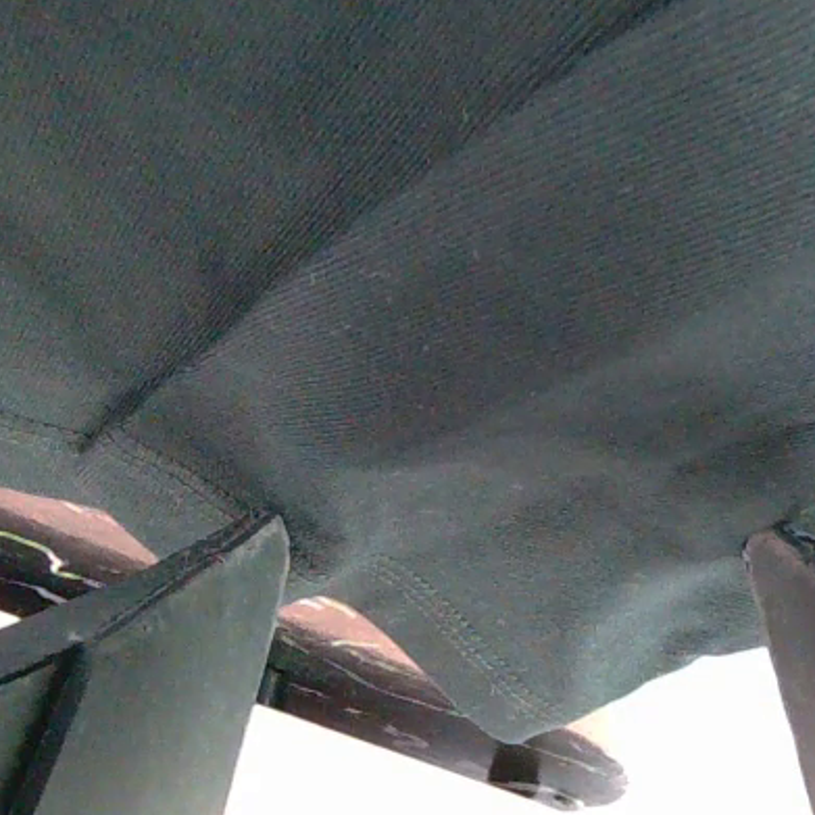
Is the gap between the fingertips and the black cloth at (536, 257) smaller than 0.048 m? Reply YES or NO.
NO
